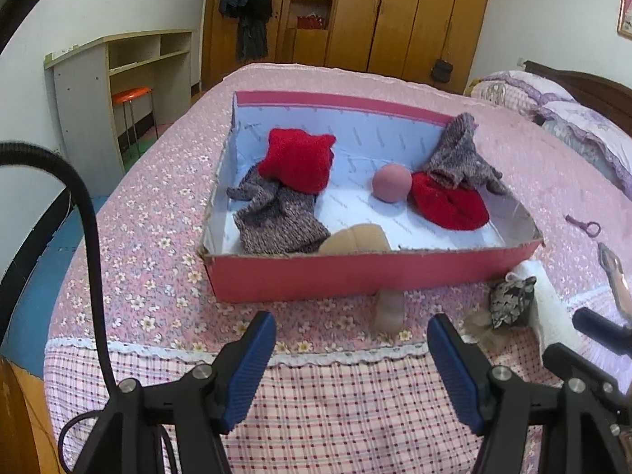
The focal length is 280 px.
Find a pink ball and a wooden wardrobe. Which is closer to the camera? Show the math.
Pink ball: at (392, 179), depth ≈ 25.3 cm
Wooden wardrobe: at (415, 12), depth ≈ 193.5 cm
Depths: 25.3 < 193.5
Closer to the camera: pink ball
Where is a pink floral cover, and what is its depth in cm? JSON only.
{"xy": [350, 432], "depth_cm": 13.6}
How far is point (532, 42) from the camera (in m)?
1.505
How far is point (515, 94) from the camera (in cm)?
119.8
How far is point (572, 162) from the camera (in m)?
0.718
